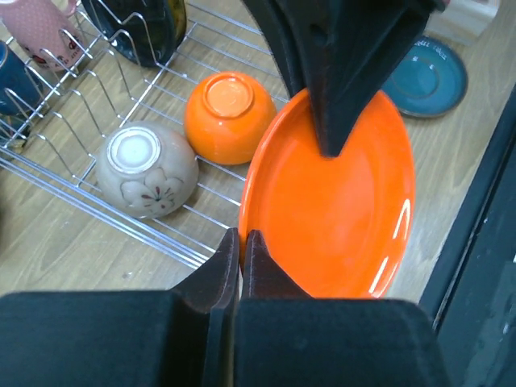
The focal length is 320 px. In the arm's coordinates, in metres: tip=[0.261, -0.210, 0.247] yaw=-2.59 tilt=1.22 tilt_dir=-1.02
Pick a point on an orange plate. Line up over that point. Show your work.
Orange plate: pixel (332, 217)
Going straight down, the gripper lands at: (246, 237)
Gap right in the image ~ 0.050 m
Gap up in the image ~ 0.021 m
Image right, in the arm's axes = (cos(yaw), sin(yaw)) = (cos(-2.59), sin(-2.59)) = (-0.852, -0.524)
Image up, in the arm's axes = (-sin(yaw), cos(yaw)) = (0.524, -0.852)
Move = gap right * image right + gap up * image up = 0.050 * (-0.852, -0.524) + 0.021 * (0.524, -0.852) = (-0.032, -0.044) m
Goal = tip + move = (0.261, -0.210) + (-0.032, -0.044) = (0.229, -0.254) m
Distance to move = sqrt((-0.032)**2 + (-0.044)**2) = 0.054 m
Lined up before moving (within 0.02 m)? 0.054 >= 0.02, so no
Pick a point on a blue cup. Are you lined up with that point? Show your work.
Blue cup: pixel (17, 78)
Going straight down, the gripper lands at: (246, 237)
Gap right in the image ~ -0.275 m
Gap up in the image ~ 0.220 m
Image right, in the arm's axes = (cos(yaw), sin(yaw)) = (cos(-2.59), sin(-2.59)) = (-0.852, -0.524)
Image up, in the arm's axes = (-sin(yaw), cos(yaw)) = (0.524, -0.852)
Move = gap right * image right + gap up * image up = -0.275 * (-0.852, -0.524) + 0.220 * (0.524, -0.852) = (0.350, -0.043) m
Goal = tip + move = (0.261, -0.210) + (0.350, -0.043) = (0.611, -0.253) m
Distance to move = sqrt(0.350**2 + (-0.043)**2) = 0.353 m
Lined up (within 0.02 m)? 0.353 >= 0.02, so no
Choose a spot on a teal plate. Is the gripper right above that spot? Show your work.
Teal plate: pixel (427, 85)
Going straight down, the gripper lands at: (246, 237)
Gap right in the image ~ 0.244 m
Gap up in the image ~ 0.267 m
Image right, in the arm's axes = (cos(yaw), sin(yaw)) = (cos(-2.59), sin(-2.59)) = (-0.852, -0.524)
Image up, in the arm's axes = (-sin(yaw), cos(yaw)) = (0.524, -0.852)
Move = gap right * image right + gap up * image up = 0.244 * (-0.852, -0.524) + 0.267 * (0.524, -0.852) = (-0.068, -0.355) m
Goal = tip + move = (0.261, -0.210) + (-0.068, -0.355) = (0.193, -0.565) m
Distance to move = sqrt((-0.068)**2 + (-0.355)**2) = 0.361 m
Lined up (within 0.02 m)? 0.361 >= 0.02, so no
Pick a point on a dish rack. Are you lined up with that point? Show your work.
Dish rack: pixel (105, 92)
Going straight down, the gripper lands at: (246, 237)
Gap right in the image ~ -0.193 m
Gap up in the image ~ 0.232 m
Image right, in the arm's axes = (cos(yaw), sin(yaw)) = (cos(-2.59), sin(-2.59)) = (-0.852, -0.524)
Image up, in the arm's axes = (-sin(yaw), cos(yaw)) = (0.524, -0.852)
Move = gap right * image right + gap up * image up = -0.193 * (-0.852, -0.524) + 0.232 * (0.524, -0.852) = (0.286, -0.097) m
Goal = tip + move = (0.261, -0.210) + (0.286, -0.097) = (0.547, -0.307) m
Distance to move = sqrt(0.286**2 + (-0.097)**2) = 0.302 m
Lined up (within 0.02 m)? 0.302 >= 0.02, so no
